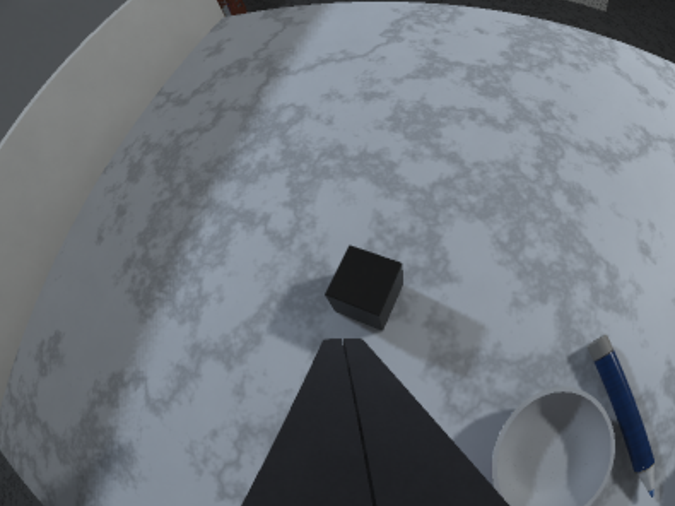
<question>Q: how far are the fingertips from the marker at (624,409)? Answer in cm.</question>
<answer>20.2 cm</answer>
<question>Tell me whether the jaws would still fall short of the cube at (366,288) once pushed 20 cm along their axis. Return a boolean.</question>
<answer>False</answer>
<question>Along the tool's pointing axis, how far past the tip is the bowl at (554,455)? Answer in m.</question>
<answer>0.026 m</answer>
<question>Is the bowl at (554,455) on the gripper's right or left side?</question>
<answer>Right</answer>
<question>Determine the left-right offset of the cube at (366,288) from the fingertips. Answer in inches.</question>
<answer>Right: 0.9 in</answer>
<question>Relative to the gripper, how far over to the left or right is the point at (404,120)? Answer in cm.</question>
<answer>Right: 7.7 cm</answer>
